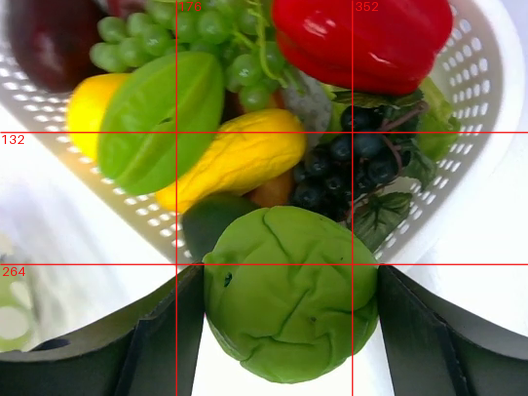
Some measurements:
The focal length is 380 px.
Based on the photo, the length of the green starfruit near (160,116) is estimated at 0.095m.
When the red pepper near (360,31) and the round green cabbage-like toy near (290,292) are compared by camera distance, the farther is the red pepper.
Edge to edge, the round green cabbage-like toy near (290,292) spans 0.061m.
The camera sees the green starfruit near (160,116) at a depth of 0.212m.
